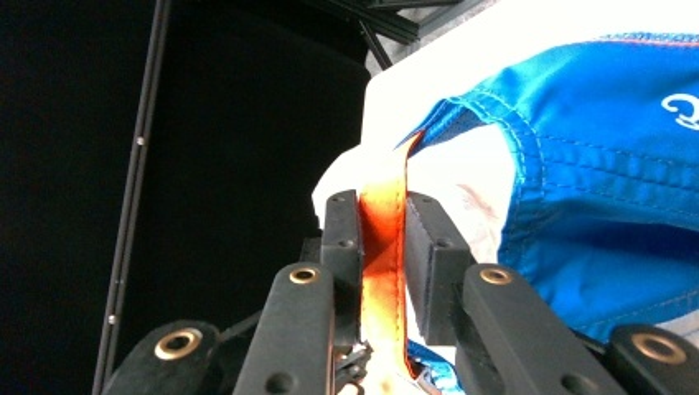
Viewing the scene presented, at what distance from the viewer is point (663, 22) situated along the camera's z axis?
308mm

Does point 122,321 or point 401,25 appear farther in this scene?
point 401,25

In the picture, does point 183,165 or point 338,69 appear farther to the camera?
point 338,69

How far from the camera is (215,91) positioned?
1.227 m

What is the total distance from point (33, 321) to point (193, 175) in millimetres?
573

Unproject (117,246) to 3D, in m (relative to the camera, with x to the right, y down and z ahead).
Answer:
(-0.676, 0.140, 1.044)

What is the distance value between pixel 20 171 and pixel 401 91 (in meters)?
1.042

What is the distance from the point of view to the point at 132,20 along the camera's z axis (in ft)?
3.615

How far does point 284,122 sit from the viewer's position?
1.349 metres

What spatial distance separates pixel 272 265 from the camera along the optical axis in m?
1.286

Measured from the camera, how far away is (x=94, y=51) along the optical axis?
1053mm

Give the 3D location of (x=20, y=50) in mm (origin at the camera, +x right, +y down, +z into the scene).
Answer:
(-897, -407, 976)

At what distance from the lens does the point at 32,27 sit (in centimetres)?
99.0

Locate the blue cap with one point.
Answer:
(595, 165)

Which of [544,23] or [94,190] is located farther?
[94,190]

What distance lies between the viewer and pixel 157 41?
3.672ft

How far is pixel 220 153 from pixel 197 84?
0.242 meters

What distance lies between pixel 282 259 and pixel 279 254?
2.3 cm
